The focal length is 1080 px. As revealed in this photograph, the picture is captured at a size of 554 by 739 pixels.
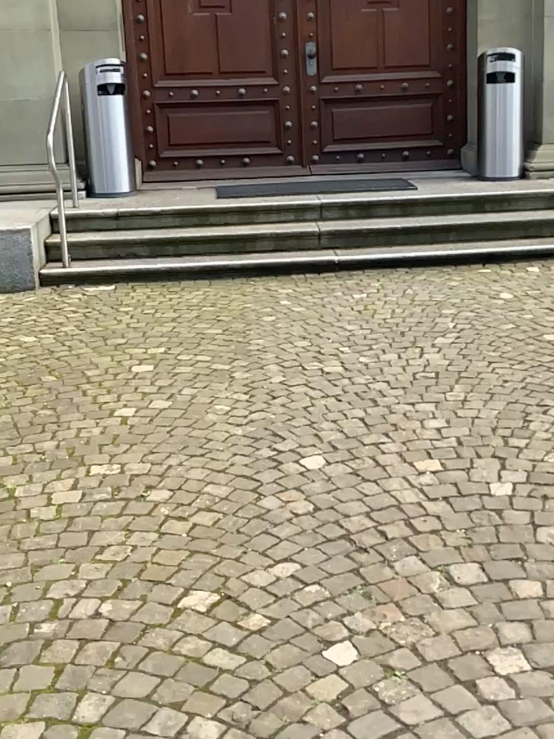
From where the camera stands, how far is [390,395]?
15.3 feet

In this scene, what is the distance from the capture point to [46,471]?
13.1 ft

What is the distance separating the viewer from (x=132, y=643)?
2833mm

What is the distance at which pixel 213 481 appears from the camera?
3.82 meters

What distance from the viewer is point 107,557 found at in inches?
130

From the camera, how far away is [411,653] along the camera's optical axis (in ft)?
8.94

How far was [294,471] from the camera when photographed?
153 inches

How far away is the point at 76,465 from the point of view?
4.02 meters

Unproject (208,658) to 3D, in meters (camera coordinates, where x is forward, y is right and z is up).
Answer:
(2.75, -0.17, -0.71)

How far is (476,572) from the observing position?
3.10 m

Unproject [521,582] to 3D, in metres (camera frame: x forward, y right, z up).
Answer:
(3.03, 0.68, -0.59)
